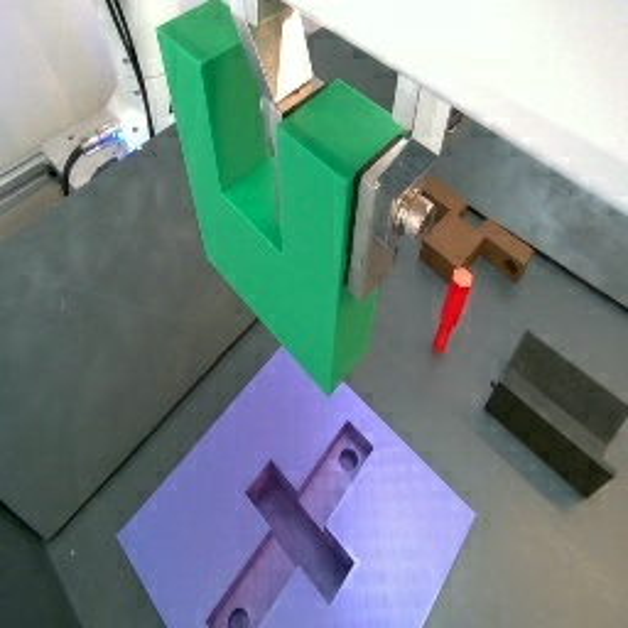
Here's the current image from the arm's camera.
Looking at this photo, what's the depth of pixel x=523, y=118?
~65 millimetres.
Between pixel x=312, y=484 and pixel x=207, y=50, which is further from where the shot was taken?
Pixel x=312, y=484.
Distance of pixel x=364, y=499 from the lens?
~354 millimetres.
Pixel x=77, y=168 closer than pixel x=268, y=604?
Nope.
